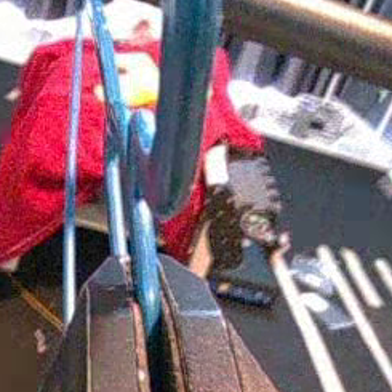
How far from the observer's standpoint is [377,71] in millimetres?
193

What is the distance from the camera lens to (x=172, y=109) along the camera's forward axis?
0.204 feet

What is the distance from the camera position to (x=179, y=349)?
7.9cm

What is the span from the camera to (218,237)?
1.191 metres

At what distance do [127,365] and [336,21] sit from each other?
136mm

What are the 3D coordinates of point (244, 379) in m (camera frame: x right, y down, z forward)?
(0.005, 0.021, 0.077)

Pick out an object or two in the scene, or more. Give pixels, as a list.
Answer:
- blue wire hanger (189, 2)

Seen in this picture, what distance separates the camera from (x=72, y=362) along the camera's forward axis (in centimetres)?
7.6

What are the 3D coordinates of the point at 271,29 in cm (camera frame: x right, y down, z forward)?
(2.0, -4.6, 18.2)

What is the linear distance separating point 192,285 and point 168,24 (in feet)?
0.136

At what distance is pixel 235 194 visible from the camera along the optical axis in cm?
119.3

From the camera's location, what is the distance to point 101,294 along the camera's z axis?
84 mm

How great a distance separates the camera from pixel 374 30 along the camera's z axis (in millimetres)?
187
